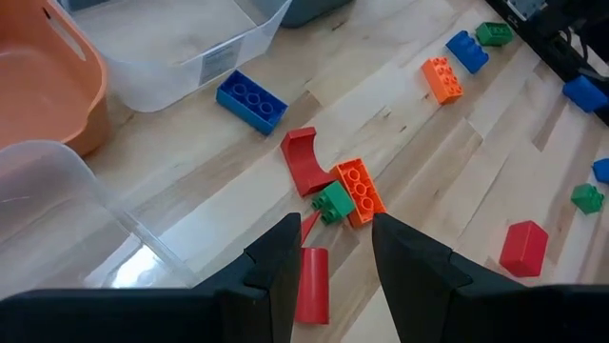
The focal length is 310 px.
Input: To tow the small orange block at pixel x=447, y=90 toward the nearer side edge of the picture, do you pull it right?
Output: Yes
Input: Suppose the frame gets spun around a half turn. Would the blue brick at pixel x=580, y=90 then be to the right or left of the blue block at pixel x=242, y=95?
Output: Left
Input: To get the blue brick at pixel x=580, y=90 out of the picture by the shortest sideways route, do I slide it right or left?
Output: Right
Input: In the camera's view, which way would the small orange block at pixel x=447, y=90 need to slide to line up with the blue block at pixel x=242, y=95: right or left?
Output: Left
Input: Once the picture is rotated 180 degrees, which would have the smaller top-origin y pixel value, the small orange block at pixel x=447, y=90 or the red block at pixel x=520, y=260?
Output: The red block
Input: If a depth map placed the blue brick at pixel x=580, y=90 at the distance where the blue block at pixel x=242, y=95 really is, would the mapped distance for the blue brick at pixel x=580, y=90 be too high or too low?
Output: Too low
